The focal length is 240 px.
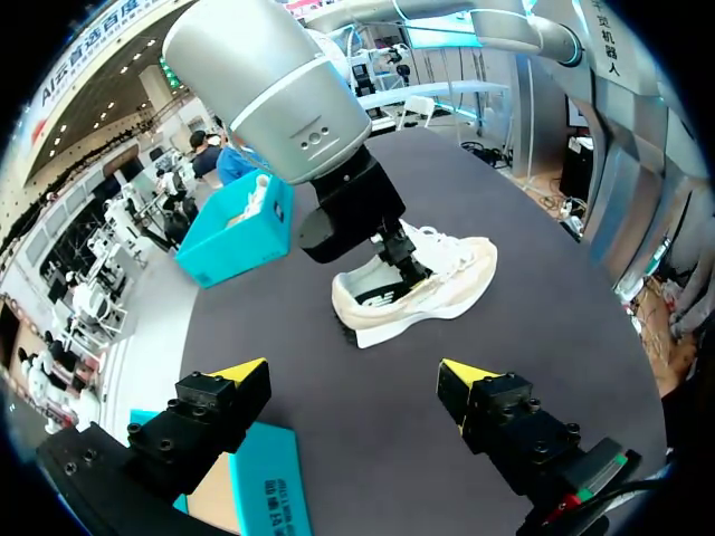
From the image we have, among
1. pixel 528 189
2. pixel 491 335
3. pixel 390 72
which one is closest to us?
pixel 491 335

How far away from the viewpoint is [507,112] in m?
1.698

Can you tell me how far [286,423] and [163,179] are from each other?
5941 millimetres

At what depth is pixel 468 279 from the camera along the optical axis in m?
0.321

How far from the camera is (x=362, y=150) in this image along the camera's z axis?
18.4cm

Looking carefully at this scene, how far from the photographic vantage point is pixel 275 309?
47.2cm

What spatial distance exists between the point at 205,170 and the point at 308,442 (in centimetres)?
269.9

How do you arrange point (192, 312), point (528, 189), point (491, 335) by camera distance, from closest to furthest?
1. point (491, 335)
2. point (192, 312)
3. point (528, 189)

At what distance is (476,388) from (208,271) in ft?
2.173

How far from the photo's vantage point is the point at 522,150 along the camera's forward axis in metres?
1.465

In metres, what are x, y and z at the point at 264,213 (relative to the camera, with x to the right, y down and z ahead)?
(-0.205, -0.136, 0.495)

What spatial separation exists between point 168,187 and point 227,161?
4600mm

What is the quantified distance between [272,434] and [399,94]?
2.461 m

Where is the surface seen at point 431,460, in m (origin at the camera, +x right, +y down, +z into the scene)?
(0.101, 0.245, 0.226)

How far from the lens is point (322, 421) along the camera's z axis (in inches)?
11.94

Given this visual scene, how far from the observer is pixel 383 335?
1.162 ft

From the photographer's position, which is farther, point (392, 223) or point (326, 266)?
point (326, 266)

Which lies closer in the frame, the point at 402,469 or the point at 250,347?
the point at 402,469

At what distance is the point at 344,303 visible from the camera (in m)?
0.310

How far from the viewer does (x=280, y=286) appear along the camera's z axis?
1.685 ft

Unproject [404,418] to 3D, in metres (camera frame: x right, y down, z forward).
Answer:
(0.069, 0.199, 0.277)

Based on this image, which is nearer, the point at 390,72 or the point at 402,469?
the point at 402,469

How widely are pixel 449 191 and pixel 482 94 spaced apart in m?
3.003
